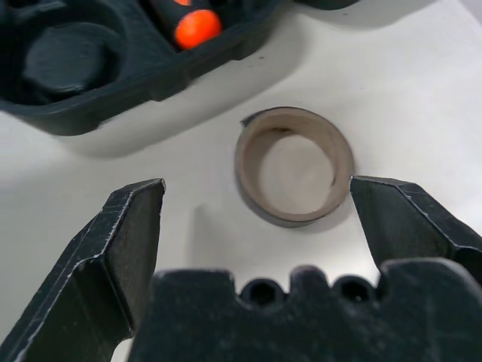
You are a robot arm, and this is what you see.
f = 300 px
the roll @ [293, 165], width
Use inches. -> 2.2in
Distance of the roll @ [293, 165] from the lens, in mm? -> 142mm
